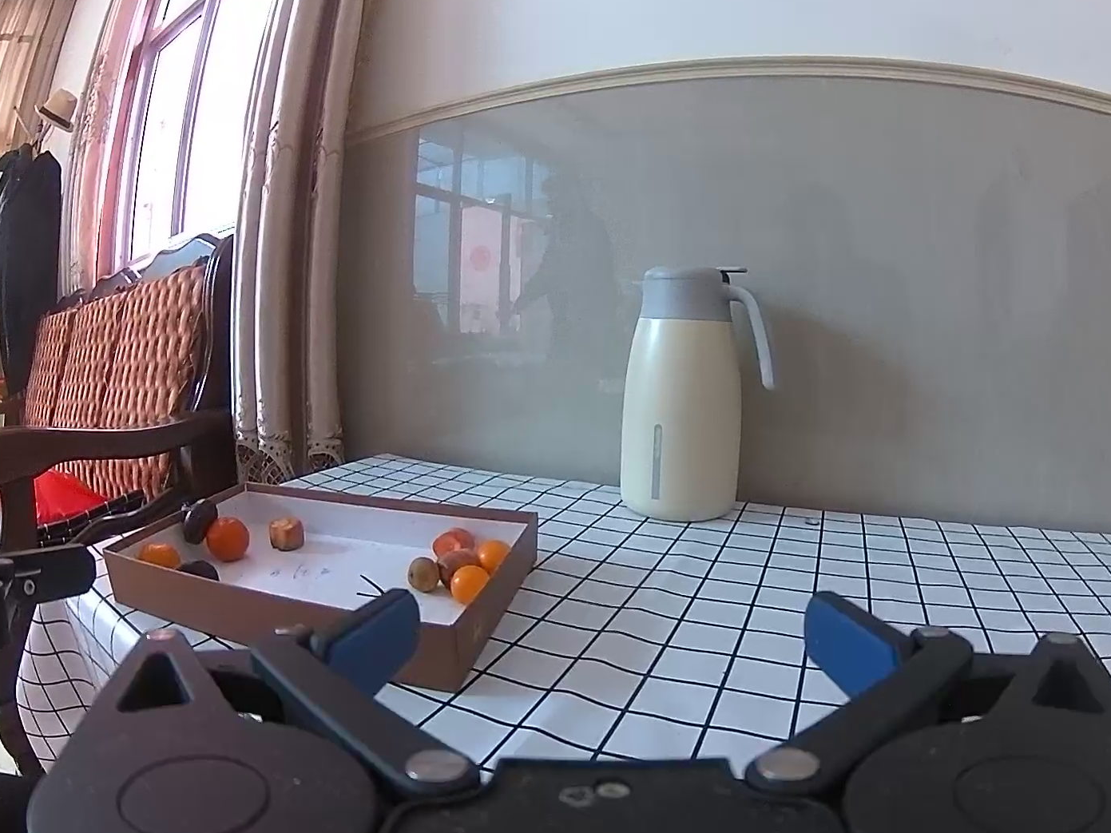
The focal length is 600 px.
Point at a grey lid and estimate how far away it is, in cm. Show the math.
Location: (697, 292)
Endpoints: (642, 290), (729, 295)
Size in pixels = sqrt((729 - 642)^2 + (295 - 290)^2) = 87 px
Real size: about 9.5 cm
Distance from the camera = focal length * real size / size in pixels = 600 * 9.5 / 87 = 65.5 cm
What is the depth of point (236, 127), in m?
1.163
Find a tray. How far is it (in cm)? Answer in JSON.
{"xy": [359, 548], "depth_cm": 52.8}
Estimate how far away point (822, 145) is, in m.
0.638
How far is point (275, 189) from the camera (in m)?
0.780
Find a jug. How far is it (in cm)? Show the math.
Location: (679, 436)
Endpoints: (688, 520), (709, 268)
Size in pixels = sqrt((709 - 688)^2 + (520 - 268)^2) = 253 px
Real size: about 27.4 cm
Distance from the camera = focal length * real size / size in pixels = 600 * 27.4 / 253 = 65.0 cm
